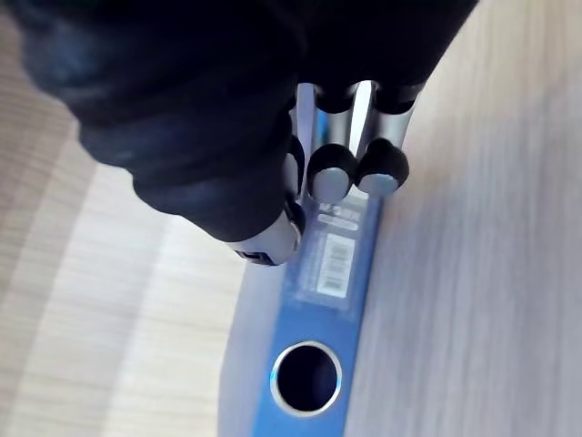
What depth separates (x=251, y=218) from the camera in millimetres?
70

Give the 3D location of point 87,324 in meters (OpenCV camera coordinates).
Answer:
(-0.207, 0.100, 0.290)

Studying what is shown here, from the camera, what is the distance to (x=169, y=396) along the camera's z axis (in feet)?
1.005

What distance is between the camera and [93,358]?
0.290 meters

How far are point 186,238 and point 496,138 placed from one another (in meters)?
0.287

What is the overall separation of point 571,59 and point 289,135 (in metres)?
0.102

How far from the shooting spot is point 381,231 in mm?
152

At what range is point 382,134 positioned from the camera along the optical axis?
111mm

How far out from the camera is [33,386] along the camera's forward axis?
10.67 inches

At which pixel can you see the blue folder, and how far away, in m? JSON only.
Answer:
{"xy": [320, 299], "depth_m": 0.126}

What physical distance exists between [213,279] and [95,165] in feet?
0.574

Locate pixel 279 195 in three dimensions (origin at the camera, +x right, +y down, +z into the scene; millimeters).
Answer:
(-1, -9, 72)

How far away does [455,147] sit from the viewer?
0.404 feet

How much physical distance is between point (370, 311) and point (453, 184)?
0.241ft

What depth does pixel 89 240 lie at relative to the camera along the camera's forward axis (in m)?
0.290

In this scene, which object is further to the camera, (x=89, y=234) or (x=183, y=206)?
(x=89, y=234)

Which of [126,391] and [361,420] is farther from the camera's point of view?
[126,391]
